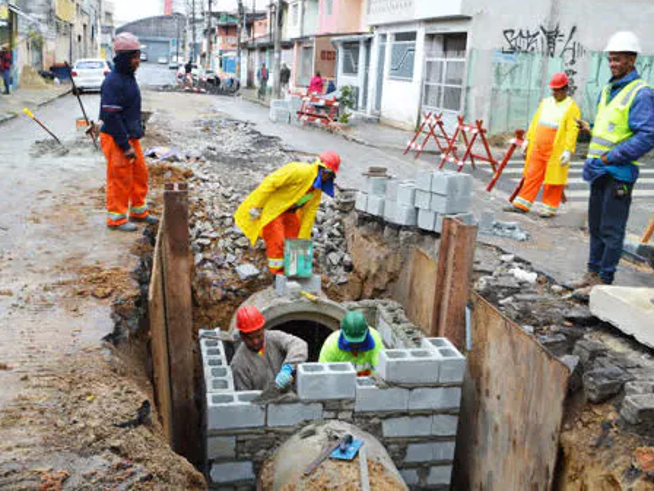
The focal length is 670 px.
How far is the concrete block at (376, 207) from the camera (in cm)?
800.8
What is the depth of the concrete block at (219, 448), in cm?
516.8
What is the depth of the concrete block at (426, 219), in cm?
739.8
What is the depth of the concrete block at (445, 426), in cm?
559.8
